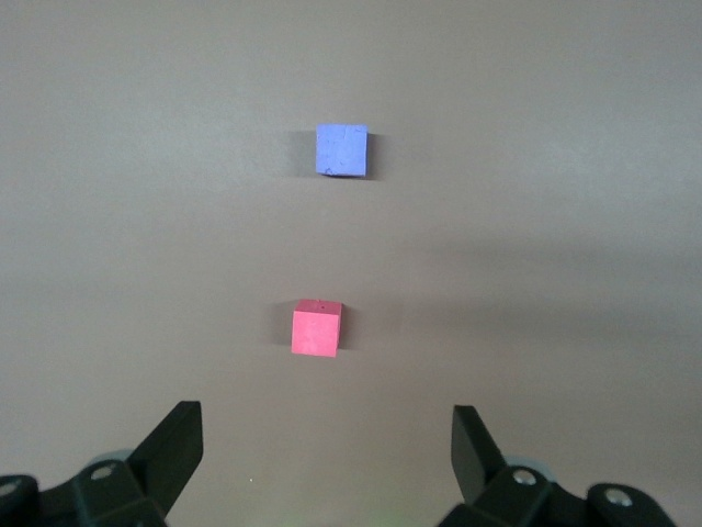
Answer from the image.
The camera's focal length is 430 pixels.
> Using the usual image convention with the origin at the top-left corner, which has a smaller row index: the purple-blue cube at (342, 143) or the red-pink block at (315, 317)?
the purple-blue cube
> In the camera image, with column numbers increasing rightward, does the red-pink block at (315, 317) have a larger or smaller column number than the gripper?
smaller
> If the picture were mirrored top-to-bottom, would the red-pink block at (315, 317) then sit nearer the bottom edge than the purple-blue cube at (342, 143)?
no
